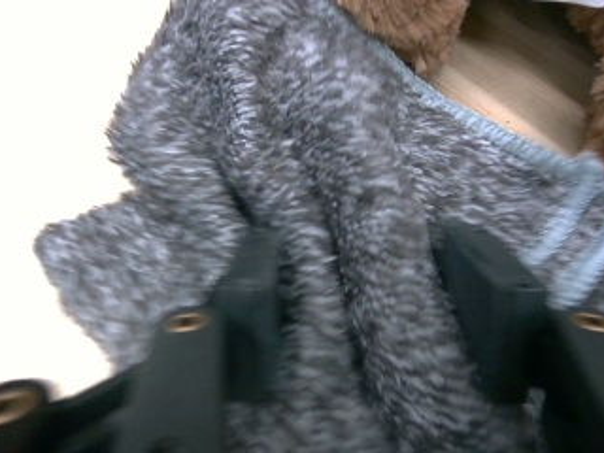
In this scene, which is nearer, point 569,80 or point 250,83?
point 250,83

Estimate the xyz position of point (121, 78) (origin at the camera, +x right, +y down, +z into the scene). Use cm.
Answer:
(-6.2, -5.1, 14.4)

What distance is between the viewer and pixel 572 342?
0.058m

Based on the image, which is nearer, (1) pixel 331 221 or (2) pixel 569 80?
(1) pixel 331 221

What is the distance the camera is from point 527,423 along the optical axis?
2.83 inches

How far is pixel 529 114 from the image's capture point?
12.6cm

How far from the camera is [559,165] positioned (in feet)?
0.294

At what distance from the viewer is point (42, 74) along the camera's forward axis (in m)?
0.147

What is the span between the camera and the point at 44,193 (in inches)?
5.07

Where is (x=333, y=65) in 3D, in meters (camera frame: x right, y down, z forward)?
(0.008, -0.038, 0.097)

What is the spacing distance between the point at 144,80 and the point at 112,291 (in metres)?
0.056

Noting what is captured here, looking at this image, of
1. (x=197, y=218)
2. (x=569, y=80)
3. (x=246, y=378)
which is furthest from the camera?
(x=569, y=80)

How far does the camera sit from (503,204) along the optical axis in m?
0.091

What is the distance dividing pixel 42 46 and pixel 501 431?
183mm

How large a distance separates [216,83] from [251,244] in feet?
0.142

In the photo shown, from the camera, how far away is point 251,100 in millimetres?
98

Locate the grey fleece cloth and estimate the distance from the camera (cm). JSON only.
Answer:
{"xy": [344, 234], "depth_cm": 8.9}

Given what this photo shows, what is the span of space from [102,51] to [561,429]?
169 millimetres
